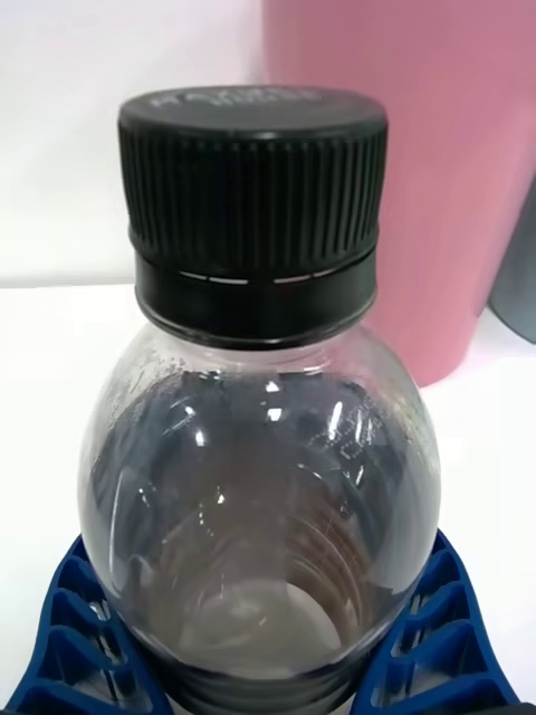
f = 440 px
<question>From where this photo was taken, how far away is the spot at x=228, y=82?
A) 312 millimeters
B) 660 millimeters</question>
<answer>A</answer>
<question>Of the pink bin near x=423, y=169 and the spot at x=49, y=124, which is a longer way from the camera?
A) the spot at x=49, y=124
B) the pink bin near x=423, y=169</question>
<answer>A</answer>
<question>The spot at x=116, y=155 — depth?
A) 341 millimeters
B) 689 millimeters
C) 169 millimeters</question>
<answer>A</answer>
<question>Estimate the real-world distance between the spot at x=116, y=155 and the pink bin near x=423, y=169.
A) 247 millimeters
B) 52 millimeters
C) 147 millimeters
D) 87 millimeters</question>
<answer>A</answer>
